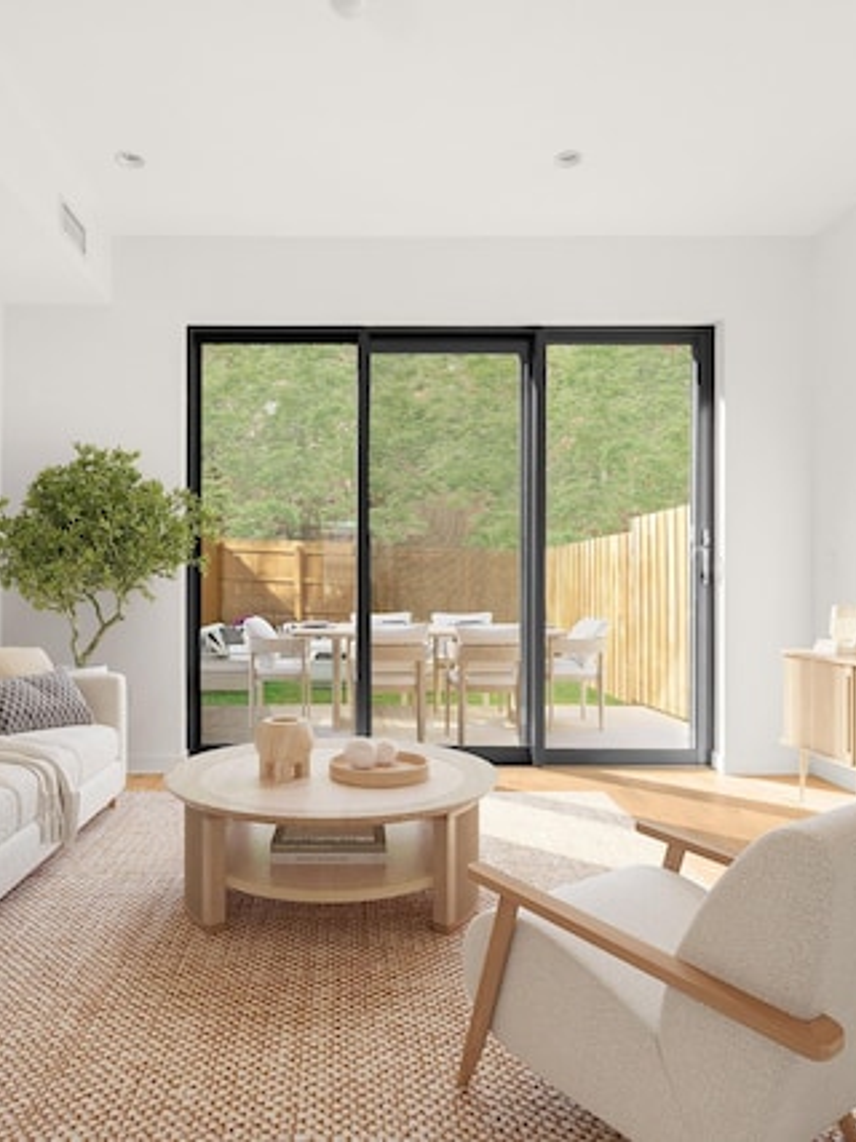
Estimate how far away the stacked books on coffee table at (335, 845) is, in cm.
284.0
